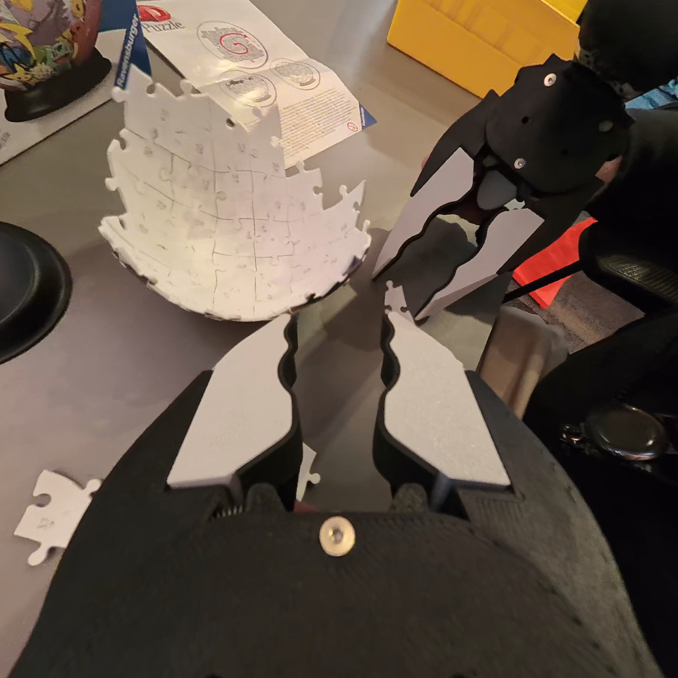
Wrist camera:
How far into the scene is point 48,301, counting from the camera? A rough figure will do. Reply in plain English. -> Point 48,301 lies at roughly 15 centimeters from the camera.
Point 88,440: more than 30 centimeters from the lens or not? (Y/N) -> N
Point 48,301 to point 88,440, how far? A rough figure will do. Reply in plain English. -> The distance of point 48,301 from point 88,440 is about 8 centimeters.
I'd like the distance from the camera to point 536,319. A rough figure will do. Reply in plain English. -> Judging by eye, point 536,319 is 31 centimeters from the camera.
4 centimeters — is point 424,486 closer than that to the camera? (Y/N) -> N
